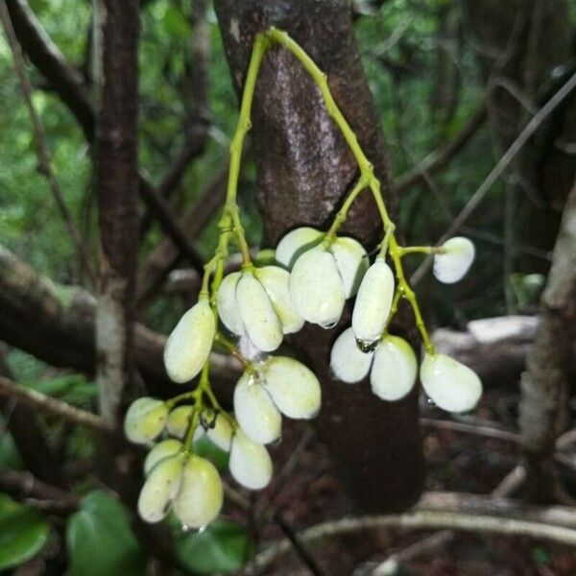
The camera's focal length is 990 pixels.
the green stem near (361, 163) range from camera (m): 0.28
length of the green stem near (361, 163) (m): 0.10
